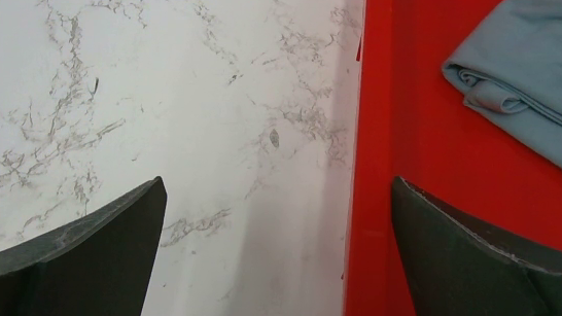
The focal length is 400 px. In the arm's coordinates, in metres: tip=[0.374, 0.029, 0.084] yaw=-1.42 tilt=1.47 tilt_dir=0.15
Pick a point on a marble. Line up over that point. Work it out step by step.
Marble: at (149, 32)
Going straight down, the gripper lands at: (272, 257)
Offset right in the image ≈ -0.090 m
Offset up in the image ≈ 0.164 m
Image right, in the arm's axes = (cos(yaw), sin(yaw)) = (cos(-1.42), sin(-1.42)) = (0.150, -0.989)
Image up, in the arm's axes = (-sin(yaw), cos(yaw)) = (0.989, 0.150)
Move = offset right × image right + offset up × image up = -0.090 × (0.150, -0.989) + 0.164 × (0.989, 0.150) = (0.149, 0.114) m
Goal = tip + move = (0.374, 0.029) + (0.149, 0.114) = (0.523, 0.143) m
Length of the move = √(0.149² + 0.114²) = 0.188 m
Already lined up (within 0.02 m)? 0.188 ≥ 0.02, so no
